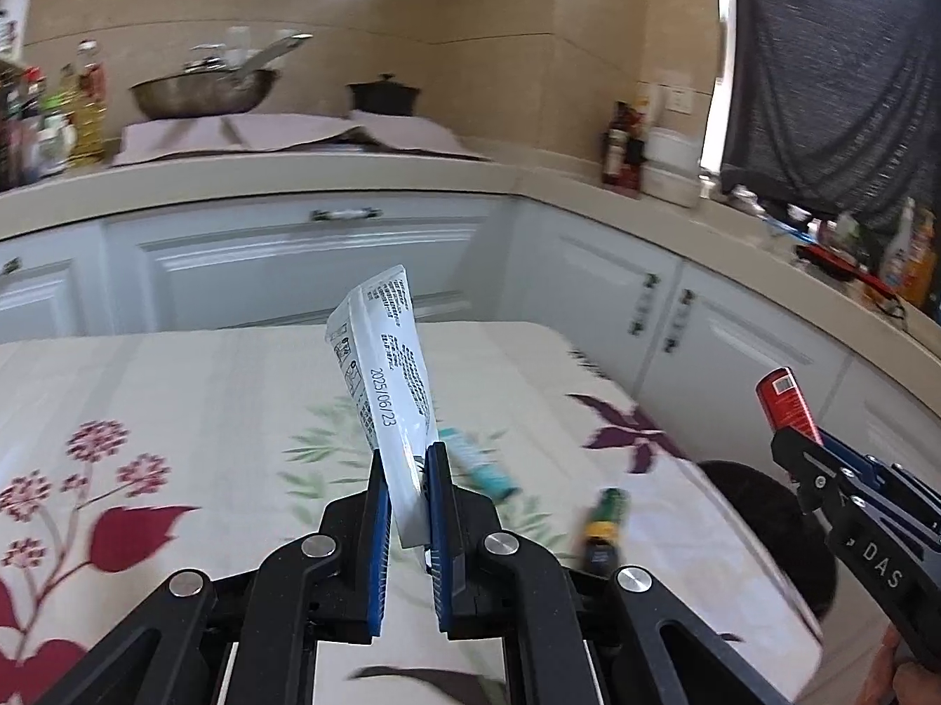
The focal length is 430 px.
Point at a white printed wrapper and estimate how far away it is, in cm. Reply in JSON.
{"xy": [372, 335], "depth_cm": 11.7}
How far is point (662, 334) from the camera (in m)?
0.666
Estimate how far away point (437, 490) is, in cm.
9.4
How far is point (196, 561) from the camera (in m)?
0.212
